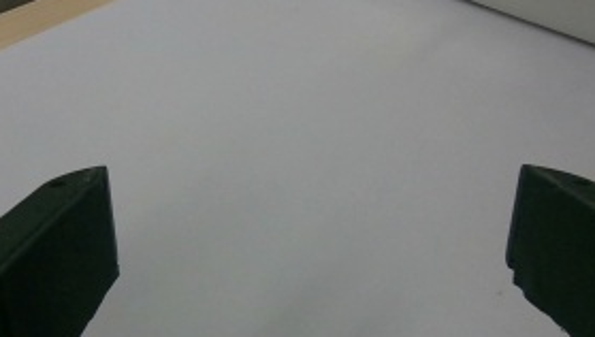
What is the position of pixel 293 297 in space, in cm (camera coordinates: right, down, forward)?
(-0.2, 5.7, 20.7)

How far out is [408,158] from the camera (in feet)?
0.880

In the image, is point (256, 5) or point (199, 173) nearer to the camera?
point (199, 173)

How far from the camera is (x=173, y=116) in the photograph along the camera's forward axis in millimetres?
285

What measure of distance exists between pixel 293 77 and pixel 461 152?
0.120 meters

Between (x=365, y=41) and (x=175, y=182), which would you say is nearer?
(x=175, y=182)

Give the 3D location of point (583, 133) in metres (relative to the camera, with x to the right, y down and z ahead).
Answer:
(0.173, -0.022, 0.287)

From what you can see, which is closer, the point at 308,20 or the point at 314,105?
the point at 314,105

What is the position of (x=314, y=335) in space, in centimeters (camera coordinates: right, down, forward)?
(0.7, 7.0, 19.6)

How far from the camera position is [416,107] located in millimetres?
300

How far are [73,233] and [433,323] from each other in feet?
0.550

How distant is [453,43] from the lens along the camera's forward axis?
0.352 meters

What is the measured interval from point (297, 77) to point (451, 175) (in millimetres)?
122

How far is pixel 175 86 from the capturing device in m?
0.305

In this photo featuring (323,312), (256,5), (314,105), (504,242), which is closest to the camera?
(323,312)

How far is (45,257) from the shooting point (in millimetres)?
69

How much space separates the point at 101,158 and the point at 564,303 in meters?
0.235

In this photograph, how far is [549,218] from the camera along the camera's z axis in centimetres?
9.1

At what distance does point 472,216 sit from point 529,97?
11.7 cm

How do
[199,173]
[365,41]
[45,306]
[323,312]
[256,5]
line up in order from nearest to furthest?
[45,306], [323,312], [199,173], [365,41], [256,5]

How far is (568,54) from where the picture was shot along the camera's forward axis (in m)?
0.342

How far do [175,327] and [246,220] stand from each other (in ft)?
0.203

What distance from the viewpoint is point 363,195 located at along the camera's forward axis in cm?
24.9
